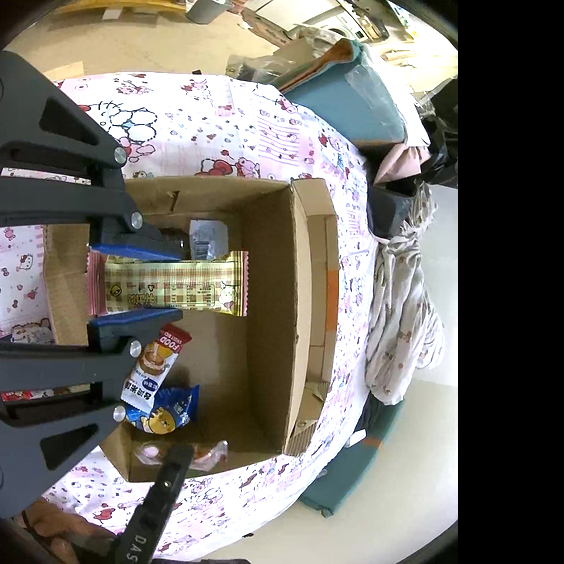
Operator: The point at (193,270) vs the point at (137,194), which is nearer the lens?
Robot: the point at (193,270)
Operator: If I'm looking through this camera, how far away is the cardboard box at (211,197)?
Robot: about 6.9 inches
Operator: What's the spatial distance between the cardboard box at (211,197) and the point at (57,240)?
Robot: about 5.1 inches
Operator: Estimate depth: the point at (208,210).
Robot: about 8.6 inches
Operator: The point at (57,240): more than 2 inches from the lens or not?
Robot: yep
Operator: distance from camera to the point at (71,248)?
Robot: about 5.7 inches
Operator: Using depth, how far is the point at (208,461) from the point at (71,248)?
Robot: about 8.1 inches
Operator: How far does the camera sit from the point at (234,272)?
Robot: about 4.9 inches
